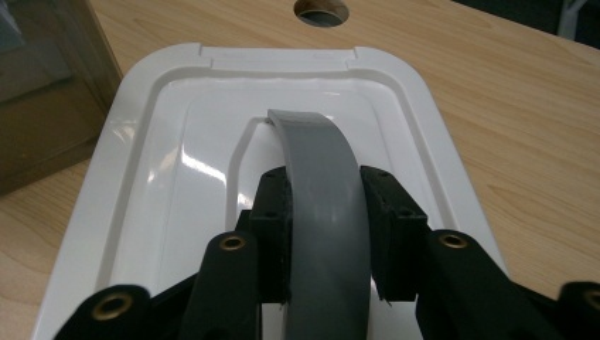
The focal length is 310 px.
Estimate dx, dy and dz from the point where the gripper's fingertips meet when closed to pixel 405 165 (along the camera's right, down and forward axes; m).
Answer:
(0.056, -0.010, 0.076)

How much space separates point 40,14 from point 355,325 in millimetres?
151

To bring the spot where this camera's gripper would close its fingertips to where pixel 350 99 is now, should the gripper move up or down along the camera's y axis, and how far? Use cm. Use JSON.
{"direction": "up", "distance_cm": 5.5}

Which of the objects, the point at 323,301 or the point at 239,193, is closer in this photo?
the point at 323,301

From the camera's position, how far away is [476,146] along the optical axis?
0.679 feet

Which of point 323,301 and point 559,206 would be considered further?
point 559,206

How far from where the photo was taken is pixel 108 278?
14.2 centimetres

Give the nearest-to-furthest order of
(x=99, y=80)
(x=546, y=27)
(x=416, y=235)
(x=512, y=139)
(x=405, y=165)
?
(x=416, y=235) < (x=99, y=80) < (x=405, y=165) < (x=512, y=139) < (x=546, y=27)

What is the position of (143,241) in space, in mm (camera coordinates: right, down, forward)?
(-78, 36, 153)

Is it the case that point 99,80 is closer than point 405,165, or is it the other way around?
point 99,80

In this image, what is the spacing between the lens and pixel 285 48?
243 millimetres

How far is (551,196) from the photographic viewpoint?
0.629 ft

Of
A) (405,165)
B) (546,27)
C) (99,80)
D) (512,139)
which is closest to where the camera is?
(99,80)

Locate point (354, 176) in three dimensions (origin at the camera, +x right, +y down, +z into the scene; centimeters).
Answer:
(1.6, 0.2, 9.2)

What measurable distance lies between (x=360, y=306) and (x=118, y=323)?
0.178 ft

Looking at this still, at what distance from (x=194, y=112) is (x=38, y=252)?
111 millimetres

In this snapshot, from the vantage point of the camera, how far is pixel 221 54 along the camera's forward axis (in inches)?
8.58

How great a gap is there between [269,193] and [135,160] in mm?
122

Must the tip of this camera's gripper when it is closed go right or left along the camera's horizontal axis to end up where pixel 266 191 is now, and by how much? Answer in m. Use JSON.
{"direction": "left", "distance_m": 0.018}

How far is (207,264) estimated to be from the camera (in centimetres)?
6.1

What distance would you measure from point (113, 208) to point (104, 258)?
2.5cm

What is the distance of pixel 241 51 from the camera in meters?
0.22

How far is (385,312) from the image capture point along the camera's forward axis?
13.8 centimetres

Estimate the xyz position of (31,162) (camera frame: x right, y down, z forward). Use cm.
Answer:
(-14.1, -0.4, 16.0)

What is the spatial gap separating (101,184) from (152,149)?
1.29 inches

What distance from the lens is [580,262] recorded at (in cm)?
17.1

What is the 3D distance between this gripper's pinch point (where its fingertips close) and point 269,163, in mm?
74
